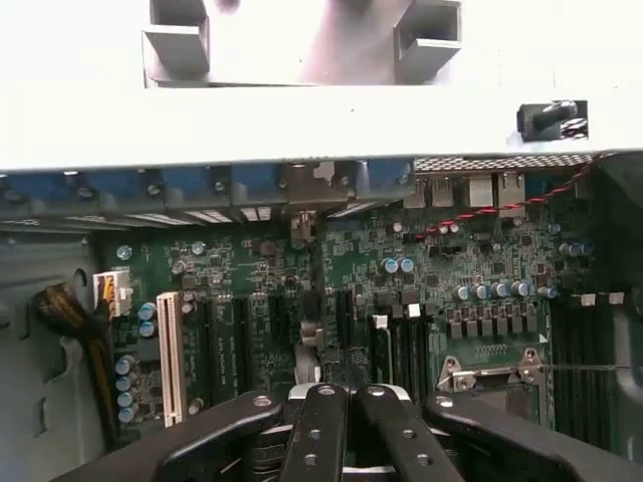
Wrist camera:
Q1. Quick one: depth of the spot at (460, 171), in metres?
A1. Roughly 0.215 m.

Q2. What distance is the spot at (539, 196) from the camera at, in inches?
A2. I'd estimate 10.1 in.

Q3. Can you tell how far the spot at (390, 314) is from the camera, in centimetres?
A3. It's 23.0 cm away.

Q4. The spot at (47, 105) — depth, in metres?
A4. I'd estimate 0.082 m.

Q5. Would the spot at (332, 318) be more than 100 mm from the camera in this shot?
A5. Yes.

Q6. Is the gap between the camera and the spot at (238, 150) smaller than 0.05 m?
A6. No.

